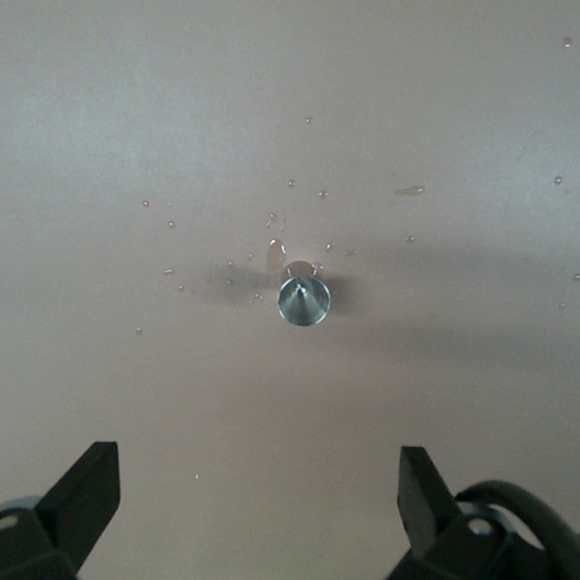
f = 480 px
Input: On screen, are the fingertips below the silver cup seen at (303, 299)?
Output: Yes
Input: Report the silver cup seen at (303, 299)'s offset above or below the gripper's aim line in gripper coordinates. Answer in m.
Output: Up by 0.029 meters
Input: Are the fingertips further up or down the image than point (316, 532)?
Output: Up
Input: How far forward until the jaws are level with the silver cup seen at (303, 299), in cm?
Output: Approx. 27.7 centimeters
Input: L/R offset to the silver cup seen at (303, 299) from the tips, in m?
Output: Right by 0.023 meters
